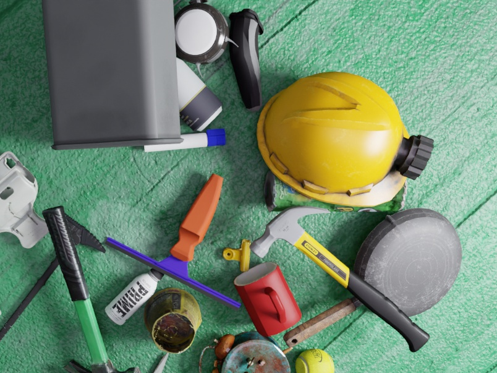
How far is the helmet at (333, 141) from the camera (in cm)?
85.6
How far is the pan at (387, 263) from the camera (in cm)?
95.6
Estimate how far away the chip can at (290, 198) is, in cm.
93.6
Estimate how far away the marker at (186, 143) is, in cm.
93.2
